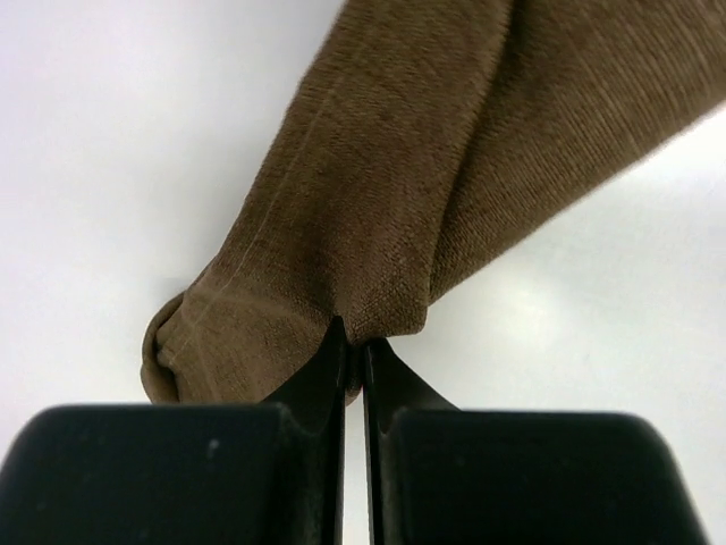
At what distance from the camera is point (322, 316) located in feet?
0.493

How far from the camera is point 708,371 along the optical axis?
0.561 ft

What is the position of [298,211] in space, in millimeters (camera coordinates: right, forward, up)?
(-20, 138, 20)

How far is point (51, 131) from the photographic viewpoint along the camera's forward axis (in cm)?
20.3

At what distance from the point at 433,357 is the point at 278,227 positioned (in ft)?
0.318

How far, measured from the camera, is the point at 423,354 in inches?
7.88

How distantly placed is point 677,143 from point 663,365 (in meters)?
0.086

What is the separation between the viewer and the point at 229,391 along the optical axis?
0.194 meters

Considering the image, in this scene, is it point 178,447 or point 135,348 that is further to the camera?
point 135,348

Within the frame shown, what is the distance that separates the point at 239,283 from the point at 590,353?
5.55 inches

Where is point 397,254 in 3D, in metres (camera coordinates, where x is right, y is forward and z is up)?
(0.009, 0.113, 0.005)

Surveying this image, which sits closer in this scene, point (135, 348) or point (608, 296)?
point (608, 296)

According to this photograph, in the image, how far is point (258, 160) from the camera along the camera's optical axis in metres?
0.183

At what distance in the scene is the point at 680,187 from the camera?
14.9cm

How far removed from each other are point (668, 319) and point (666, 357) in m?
0.017

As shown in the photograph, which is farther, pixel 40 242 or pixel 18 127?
pixel 40 242

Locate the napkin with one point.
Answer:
(386,193)

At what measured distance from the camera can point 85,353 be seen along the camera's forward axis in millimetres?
259
